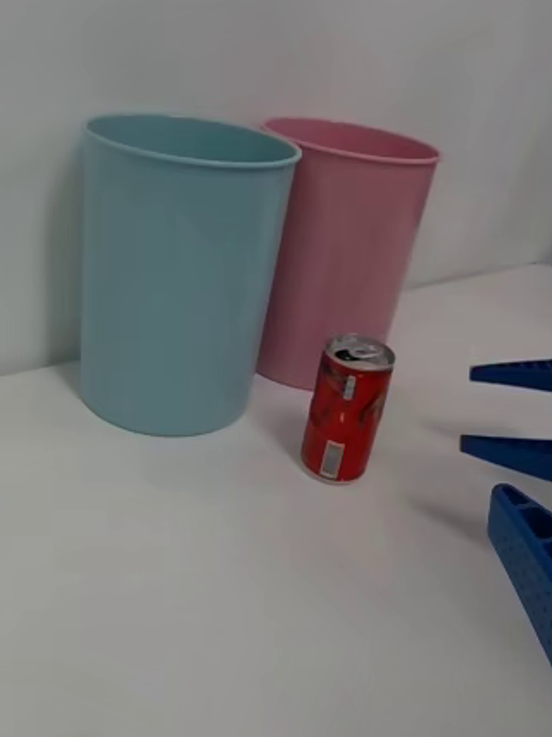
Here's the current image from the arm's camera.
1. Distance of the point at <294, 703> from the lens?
Depth: 34.2 cm.
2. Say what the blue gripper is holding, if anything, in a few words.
nothing, it's empty
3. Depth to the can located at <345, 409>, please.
Roughly 47.9 cm.
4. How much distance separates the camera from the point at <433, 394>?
Close to 65.3 cm.
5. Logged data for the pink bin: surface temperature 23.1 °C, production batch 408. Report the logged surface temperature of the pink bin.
23.1 °C
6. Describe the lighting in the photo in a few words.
dim, soft indoor lighting
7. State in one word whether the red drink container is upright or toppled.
upright
